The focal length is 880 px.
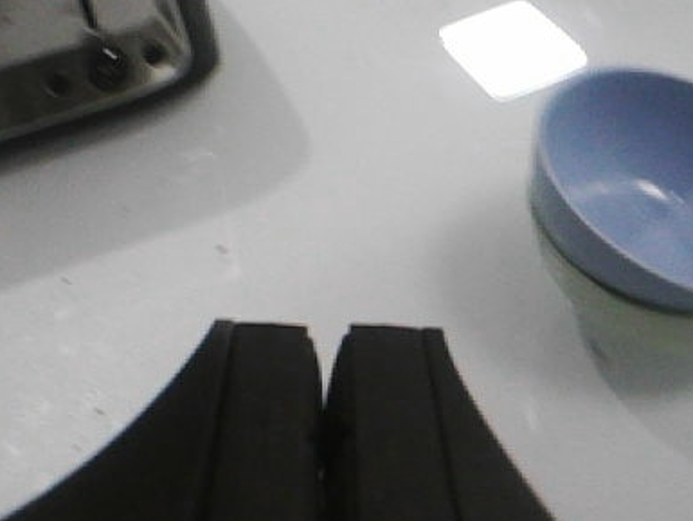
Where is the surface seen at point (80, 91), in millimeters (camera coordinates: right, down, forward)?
(-162, -103, 528)

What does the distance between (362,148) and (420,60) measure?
97mm

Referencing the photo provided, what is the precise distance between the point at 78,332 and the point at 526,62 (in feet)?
1.082

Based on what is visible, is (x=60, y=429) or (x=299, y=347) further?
(x=60, y=429)

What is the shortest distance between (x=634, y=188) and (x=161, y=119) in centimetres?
29.7

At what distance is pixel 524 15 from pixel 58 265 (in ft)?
1.173

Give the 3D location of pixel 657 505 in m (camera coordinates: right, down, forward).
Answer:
(0.126, 0.098, 0.372)

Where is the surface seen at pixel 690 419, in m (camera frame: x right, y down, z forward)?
(0.149, 0.068, 0.396)

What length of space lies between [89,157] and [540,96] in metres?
0.287

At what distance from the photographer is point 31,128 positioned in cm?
52.7

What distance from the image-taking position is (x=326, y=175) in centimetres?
52.1

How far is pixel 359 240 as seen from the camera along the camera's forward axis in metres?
0.483

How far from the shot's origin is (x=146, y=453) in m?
0.086

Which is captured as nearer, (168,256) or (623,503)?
(623,503)

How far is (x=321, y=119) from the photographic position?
556 millimetres

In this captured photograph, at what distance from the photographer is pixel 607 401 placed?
1.328 ft

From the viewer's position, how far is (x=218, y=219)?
50.3 centimetres

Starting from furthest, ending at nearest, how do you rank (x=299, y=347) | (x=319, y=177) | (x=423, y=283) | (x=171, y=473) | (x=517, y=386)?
(x=319, y=177) → (x=423, y=283) → (x=517, y=386) → (x=299, y=347) → (x=171, y=473)

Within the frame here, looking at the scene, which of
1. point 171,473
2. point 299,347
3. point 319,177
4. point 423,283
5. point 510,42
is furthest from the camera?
point 510,42

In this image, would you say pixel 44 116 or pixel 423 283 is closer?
pixel 423 283

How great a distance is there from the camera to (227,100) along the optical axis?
57.8cm

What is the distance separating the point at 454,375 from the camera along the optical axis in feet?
0.349

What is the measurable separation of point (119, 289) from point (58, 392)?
6.5 centimetres
